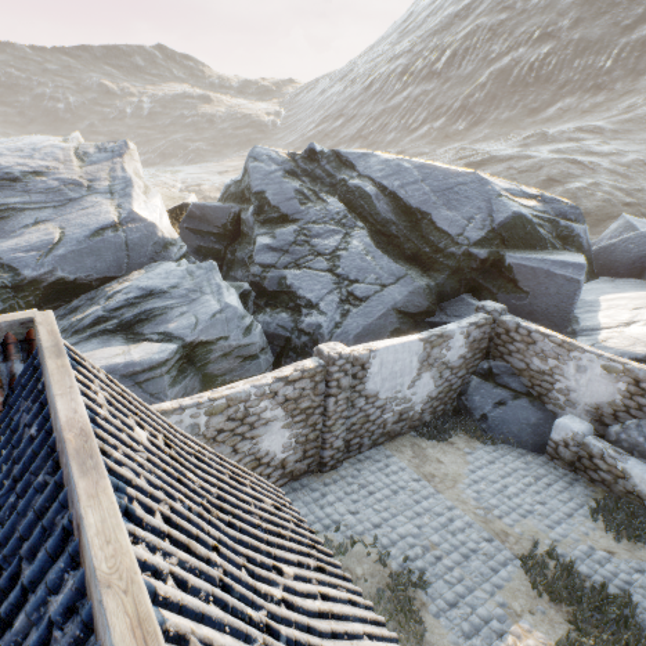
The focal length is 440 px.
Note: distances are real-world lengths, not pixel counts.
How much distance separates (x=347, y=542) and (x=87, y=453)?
8.10 m

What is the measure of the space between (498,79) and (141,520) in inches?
3419

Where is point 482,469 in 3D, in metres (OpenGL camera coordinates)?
(4.02, -3.72, -11.77)

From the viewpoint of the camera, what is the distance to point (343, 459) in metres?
11.6

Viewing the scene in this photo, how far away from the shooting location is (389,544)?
370 inches

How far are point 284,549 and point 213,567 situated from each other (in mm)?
1801

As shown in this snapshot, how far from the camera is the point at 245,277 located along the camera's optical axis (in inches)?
660

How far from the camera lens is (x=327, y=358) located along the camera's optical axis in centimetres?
994

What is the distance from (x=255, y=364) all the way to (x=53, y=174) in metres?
12.0

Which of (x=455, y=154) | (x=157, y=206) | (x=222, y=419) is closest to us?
(x=222, y=419)

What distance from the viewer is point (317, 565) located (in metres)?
4.79

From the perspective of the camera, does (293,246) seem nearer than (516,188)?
Yes

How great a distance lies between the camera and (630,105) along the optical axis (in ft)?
191

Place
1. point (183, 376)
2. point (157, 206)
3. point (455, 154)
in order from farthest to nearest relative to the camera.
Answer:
point (455, 154) → point (157, 206) → point (183, 376)

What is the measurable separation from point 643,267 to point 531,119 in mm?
58819

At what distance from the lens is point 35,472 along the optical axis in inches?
110

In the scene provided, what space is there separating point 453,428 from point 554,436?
8.22 feet

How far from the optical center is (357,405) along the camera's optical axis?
1115 cm

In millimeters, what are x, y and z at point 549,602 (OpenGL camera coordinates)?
(4108, -5087, -8598)

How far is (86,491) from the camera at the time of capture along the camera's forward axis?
2.16 meters

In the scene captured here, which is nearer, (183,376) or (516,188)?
(183,376)

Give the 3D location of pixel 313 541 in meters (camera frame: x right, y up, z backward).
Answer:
(-0.14, -2.66, -5.51)

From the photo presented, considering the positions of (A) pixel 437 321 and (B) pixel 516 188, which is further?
(B) pixel 516 188
